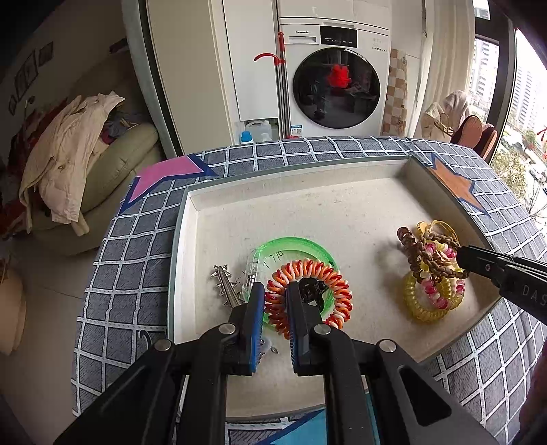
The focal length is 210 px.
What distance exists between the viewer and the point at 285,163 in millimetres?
287

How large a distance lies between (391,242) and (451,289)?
0.08m

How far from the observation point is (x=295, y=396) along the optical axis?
112 mm

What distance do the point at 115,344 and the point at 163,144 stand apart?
39.84 inches

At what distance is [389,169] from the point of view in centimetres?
23.8

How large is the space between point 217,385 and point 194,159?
33.8cm

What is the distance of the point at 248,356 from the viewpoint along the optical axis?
0.215 ft

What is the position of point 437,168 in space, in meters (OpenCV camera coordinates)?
(0.277, -0.113, 0.270)

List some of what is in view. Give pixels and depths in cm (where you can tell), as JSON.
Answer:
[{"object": "orange-and-white spiral band", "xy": [309, 270]}, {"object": "white tray", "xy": [191, 219], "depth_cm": 21.0}, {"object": "green bangle", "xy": [291, 245]}]

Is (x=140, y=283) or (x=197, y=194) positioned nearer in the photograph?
(x=140, y=283)

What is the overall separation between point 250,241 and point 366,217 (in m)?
0.12

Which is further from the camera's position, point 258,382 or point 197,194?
point 197,194

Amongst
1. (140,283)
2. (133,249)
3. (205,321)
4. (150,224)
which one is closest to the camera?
(205,321)

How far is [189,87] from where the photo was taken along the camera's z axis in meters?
0.66

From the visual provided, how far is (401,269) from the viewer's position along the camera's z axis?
16.4cm

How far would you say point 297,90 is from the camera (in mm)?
916

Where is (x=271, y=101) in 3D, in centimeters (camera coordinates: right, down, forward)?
(-2.5, -73.2, 100.5)

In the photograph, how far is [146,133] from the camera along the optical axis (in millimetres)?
734
